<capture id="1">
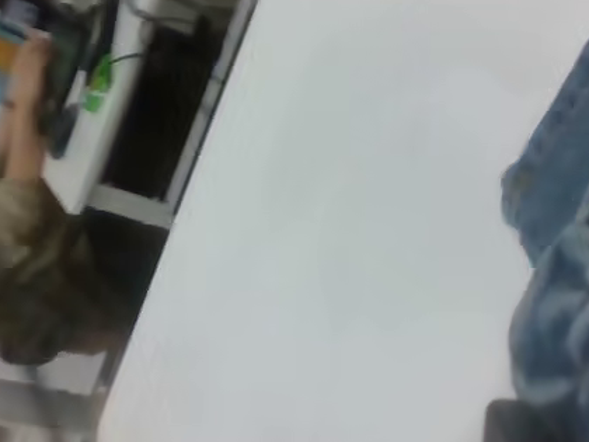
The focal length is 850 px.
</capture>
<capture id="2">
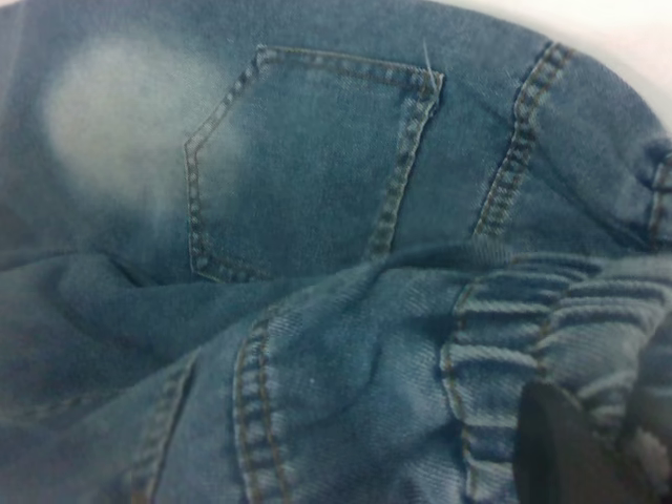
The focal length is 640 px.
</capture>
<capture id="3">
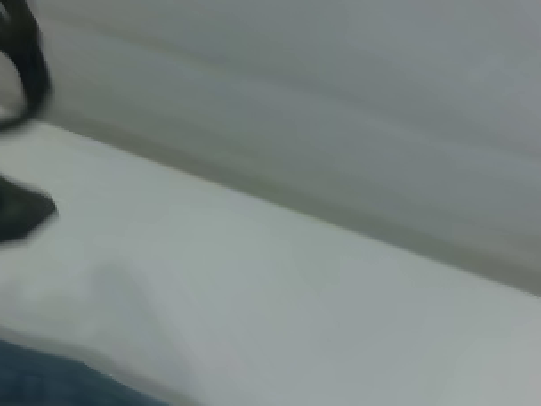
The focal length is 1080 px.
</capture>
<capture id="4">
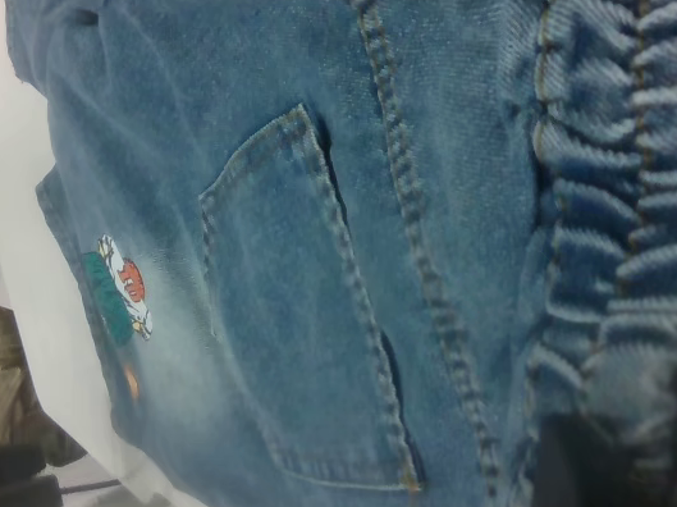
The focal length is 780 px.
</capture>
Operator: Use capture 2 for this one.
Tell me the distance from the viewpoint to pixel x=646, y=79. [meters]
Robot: The depth is 0.26 m.
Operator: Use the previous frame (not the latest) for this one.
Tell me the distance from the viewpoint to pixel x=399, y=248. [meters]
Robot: The camera is 0.71 m from pixel x=399, y=248.
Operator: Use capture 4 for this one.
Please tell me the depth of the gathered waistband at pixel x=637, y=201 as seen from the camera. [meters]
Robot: The depth is 0.13 m.
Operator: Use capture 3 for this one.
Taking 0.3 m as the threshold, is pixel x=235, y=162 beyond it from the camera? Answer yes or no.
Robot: Yes
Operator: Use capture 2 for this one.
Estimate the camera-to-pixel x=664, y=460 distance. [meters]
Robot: The depth is 0.10 m.
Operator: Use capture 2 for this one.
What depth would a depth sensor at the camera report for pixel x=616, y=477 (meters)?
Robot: That's 0.09 m.
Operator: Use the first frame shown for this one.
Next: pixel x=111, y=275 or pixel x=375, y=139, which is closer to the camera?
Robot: That's pixel x=375, y=139.
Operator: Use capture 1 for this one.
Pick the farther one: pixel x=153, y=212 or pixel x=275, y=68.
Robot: Pixel x=153, y=212.
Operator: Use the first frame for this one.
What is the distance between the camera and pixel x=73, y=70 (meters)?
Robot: Depth: 1.88 m.
